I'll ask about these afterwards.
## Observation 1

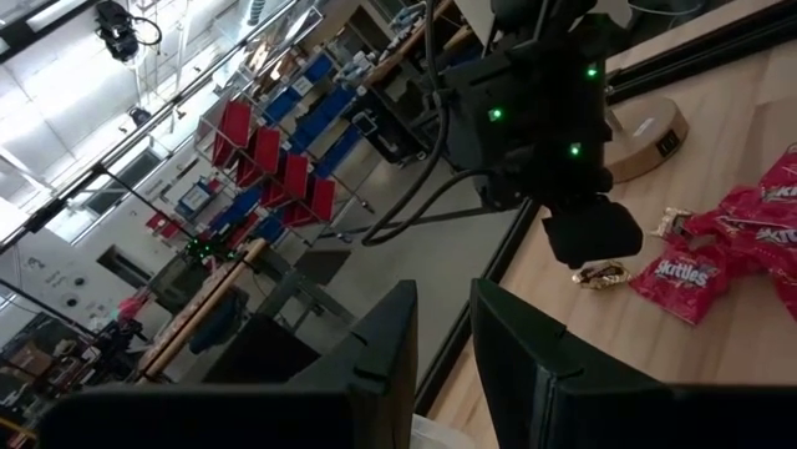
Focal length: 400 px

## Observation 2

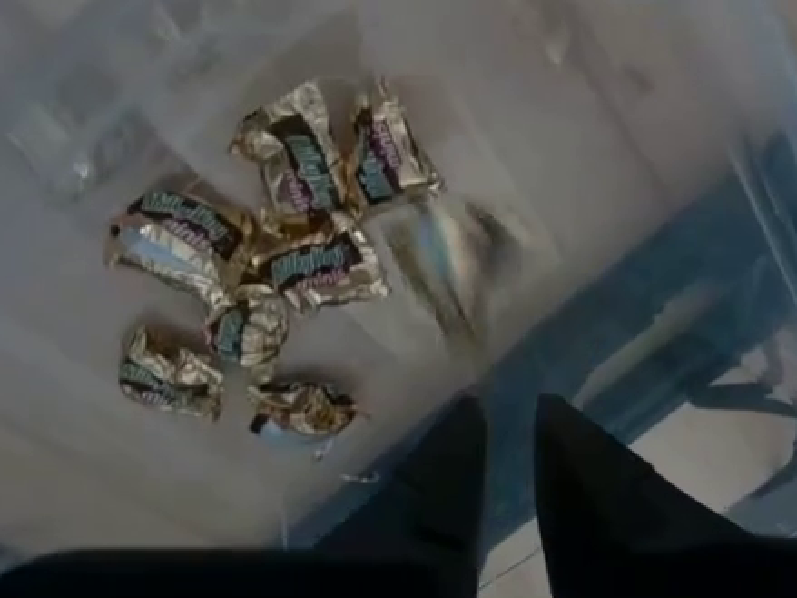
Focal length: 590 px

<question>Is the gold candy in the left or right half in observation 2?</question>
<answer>left</answer>
